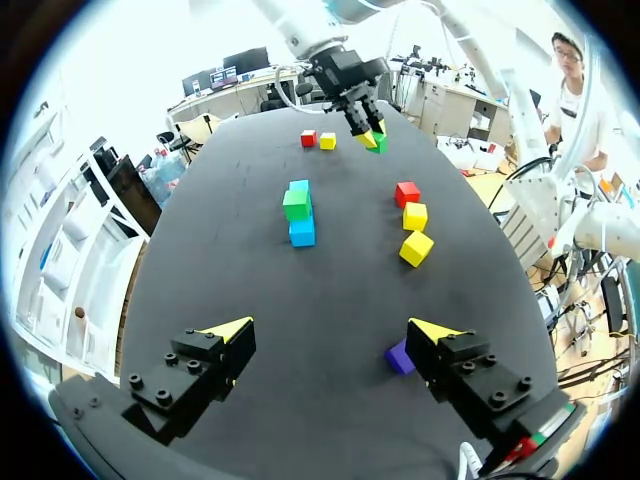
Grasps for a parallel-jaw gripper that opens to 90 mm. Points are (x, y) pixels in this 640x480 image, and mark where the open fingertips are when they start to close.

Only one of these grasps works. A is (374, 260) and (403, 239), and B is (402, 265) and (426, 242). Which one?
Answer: B

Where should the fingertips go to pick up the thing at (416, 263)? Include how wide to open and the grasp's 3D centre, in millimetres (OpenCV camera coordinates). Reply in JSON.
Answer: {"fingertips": [[394, 234], [437, 269]], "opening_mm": 78, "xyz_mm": [116, 10, 268]}

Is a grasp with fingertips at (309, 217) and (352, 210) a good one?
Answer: No

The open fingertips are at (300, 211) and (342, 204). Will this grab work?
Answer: No

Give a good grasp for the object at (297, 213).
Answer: [[280, 221], [319, 216]]

